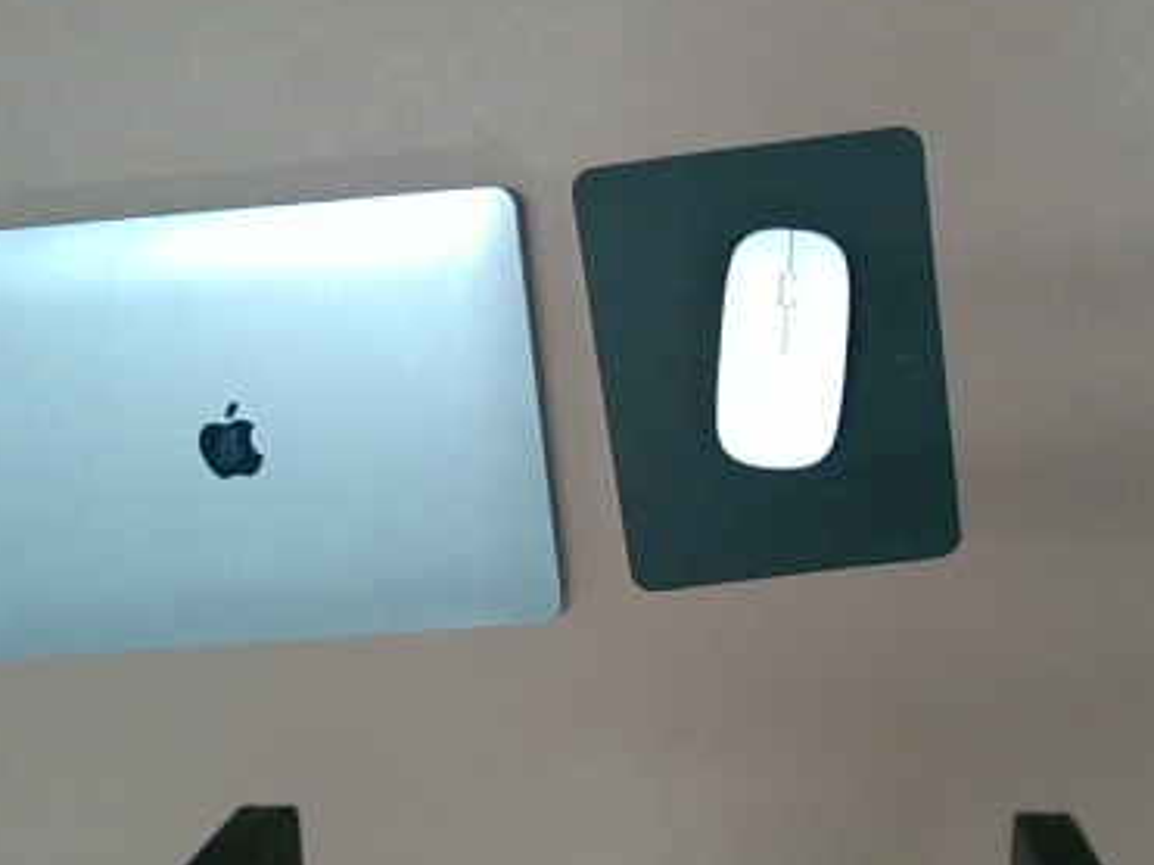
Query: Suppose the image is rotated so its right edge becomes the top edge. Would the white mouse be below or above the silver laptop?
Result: above
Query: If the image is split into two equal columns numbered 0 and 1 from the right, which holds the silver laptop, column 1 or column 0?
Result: column 1
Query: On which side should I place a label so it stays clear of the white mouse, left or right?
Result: left
